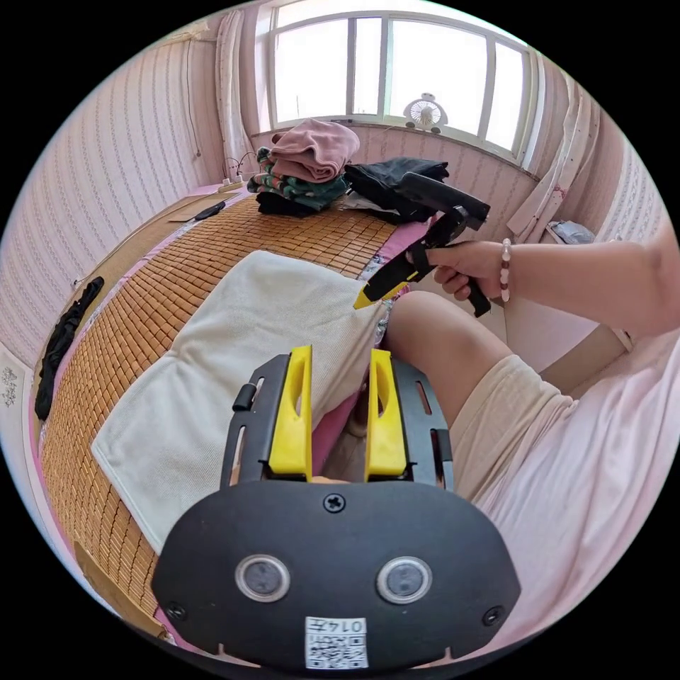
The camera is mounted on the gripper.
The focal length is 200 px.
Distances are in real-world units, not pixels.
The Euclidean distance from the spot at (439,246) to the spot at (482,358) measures 6 in.
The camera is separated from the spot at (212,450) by 7 in.
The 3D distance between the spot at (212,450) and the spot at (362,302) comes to 10 in.
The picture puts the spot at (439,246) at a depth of 7 in.
